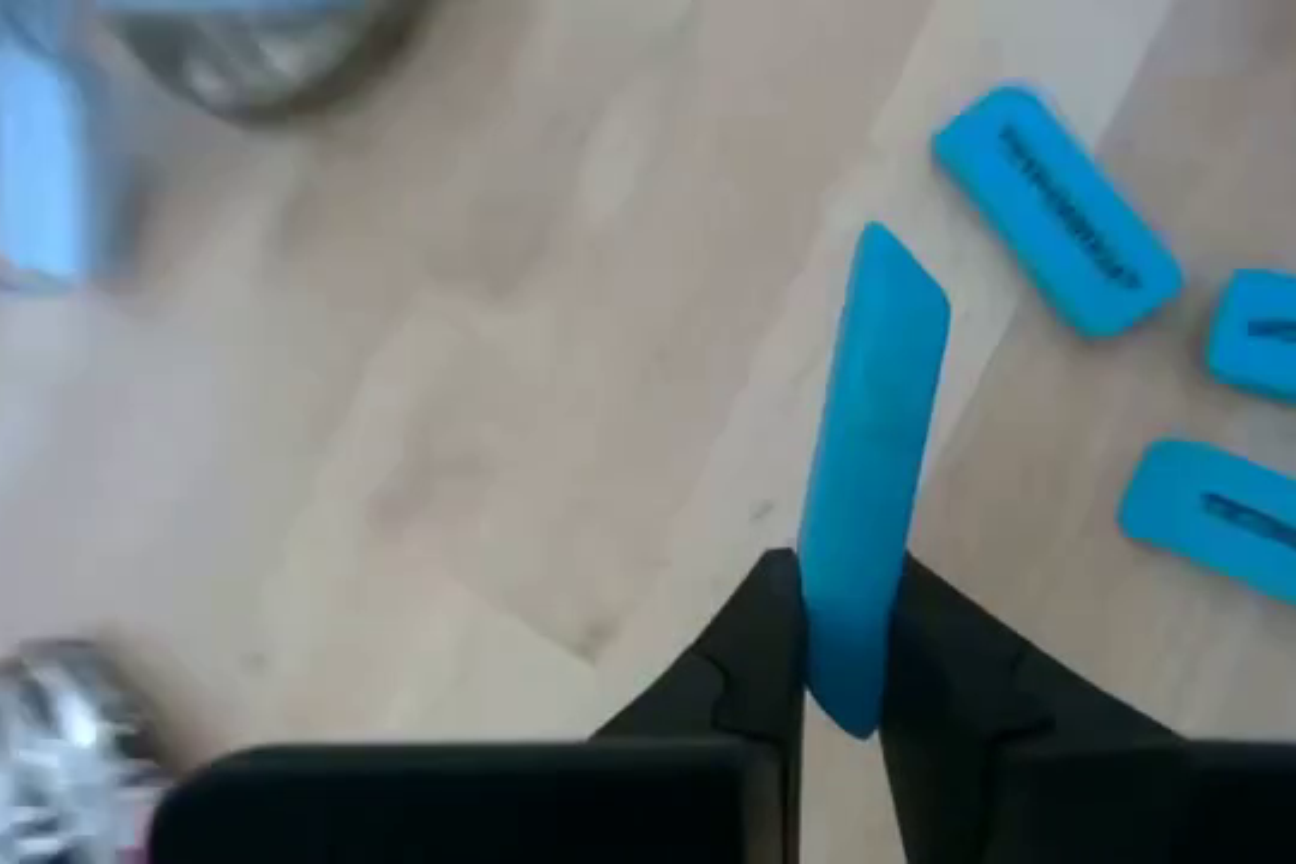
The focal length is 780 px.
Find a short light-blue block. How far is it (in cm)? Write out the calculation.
Location: (874, 418)
Endpoints: (824, 710), (906, 249)
Apparent size = sqrt((906 - 824)**2 + (710 - 249)**2) = 468 px
Real size ~ 5.2 cm
Depth = focal length * real size / apparent size = 780 * 5.2 / 468 = 8.7 cm
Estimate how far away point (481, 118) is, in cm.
19.7
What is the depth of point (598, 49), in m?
0.19
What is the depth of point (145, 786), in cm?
19.7
